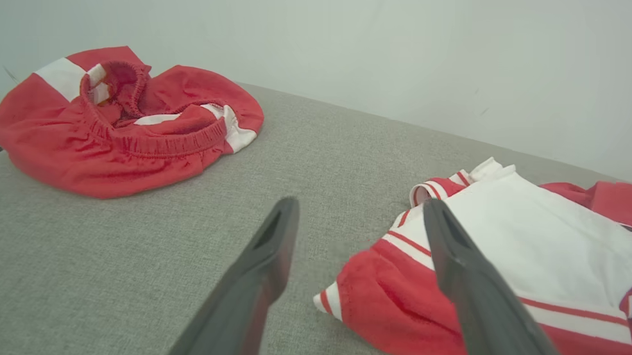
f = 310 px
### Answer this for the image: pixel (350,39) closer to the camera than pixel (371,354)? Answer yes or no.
No.

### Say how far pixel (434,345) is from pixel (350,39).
About 58.4 centimetres.

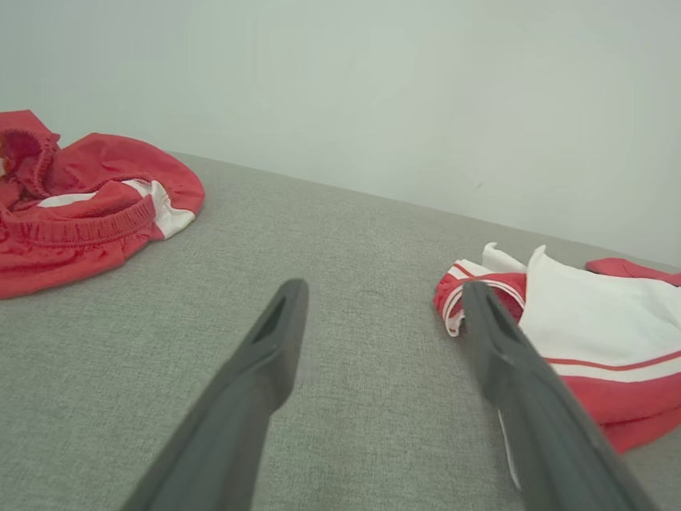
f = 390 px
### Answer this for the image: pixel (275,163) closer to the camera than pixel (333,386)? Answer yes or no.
No.

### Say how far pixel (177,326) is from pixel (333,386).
About 10.5 centimetres.

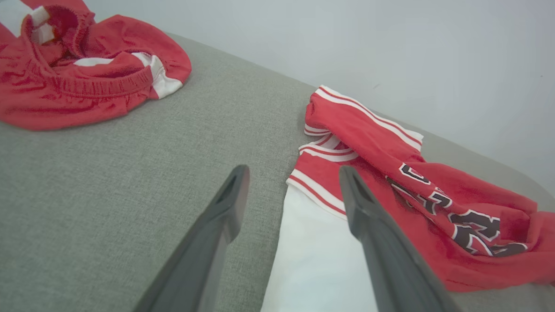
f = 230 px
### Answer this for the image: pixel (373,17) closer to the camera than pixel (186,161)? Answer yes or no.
No.

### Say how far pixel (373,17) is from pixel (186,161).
About 55.0 centimetres.

